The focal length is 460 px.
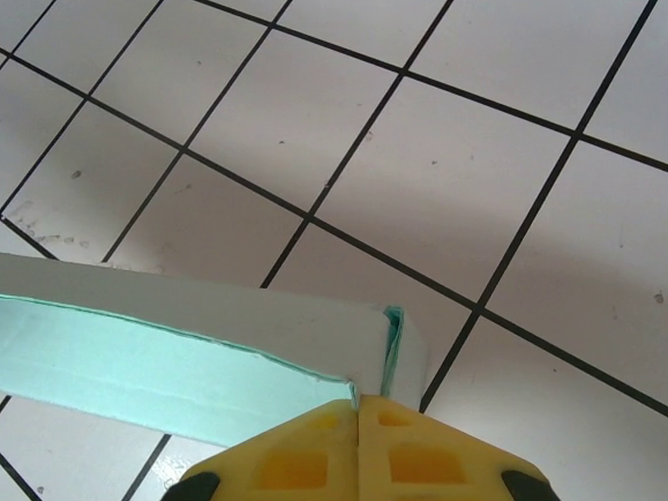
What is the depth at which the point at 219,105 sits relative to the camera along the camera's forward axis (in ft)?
0.95

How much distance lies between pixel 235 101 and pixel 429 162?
0.429 feet

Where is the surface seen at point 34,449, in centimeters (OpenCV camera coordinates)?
(-16.2, 10.8, 24.8)

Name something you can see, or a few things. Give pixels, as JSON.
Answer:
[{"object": "box", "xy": [150, 360]}]

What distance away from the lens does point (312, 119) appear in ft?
0.88

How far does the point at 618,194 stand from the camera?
20.7 centimetres

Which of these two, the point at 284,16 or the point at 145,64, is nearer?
the point at 284,16

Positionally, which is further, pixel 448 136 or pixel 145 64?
pixel 145 64

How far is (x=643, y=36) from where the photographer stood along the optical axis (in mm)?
227

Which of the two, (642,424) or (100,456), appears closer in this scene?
(642,424)

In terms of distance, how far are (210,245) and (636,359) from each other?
0.21 m

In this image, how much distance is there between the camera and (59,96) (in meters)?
0.33

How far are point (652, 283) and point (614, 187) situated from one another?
0.05 meters

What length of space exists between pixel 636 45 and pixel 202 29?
264 mm

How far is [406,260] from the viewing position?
0.738 feet

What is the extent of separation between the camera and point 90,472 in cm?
23.5

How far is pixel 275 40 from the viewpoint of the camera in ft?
0.96

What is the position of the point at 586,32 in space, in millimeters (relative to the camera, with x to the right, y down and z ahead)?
(134, -115, 237)
